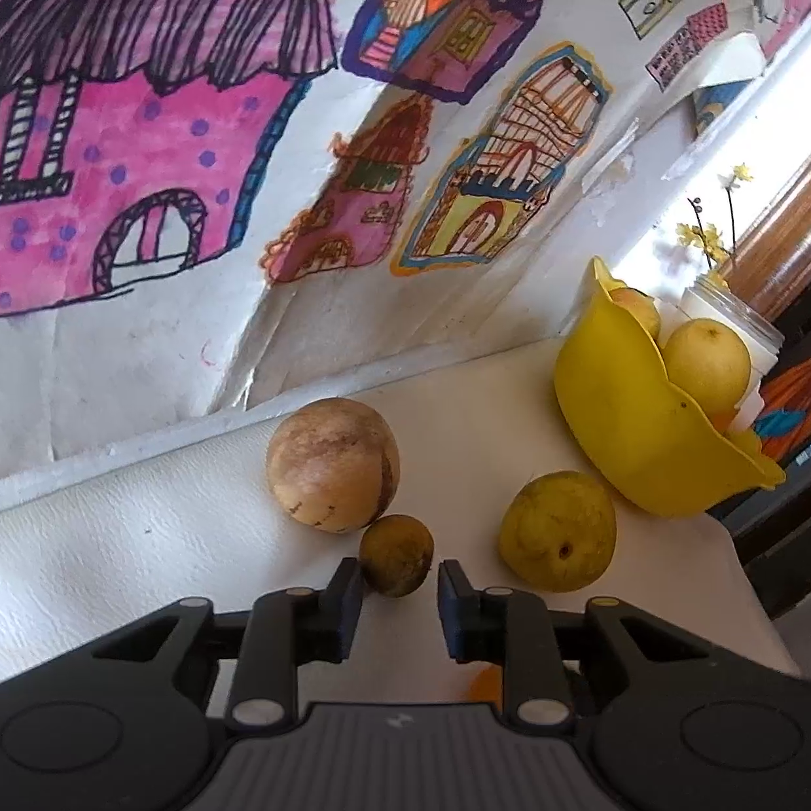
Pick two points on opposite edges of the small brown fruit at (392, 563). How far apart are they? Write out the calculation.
Actual size: about 2.8 cm
Edges: (382, 595), (408, 516)
Apparent size = sqrt((408 - 382)^2 + (595 - 516)^2) = 83 px
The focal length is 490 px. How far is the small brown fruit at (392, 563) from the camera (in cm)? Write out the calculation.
Depth = focal length * actual size / apparent size = 490 * 2.8 / 83 = 16.5 cm
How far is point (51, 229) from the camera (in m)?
0.061
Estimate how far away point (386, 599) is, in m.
0.173
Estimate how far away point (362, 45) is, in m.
0.068
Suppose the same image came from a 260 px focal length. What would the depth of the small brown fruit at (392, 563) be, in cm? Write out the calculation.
Depth = focal length * actual size / apparent size = 260 * 2.8 / 83 = 8.8 cm
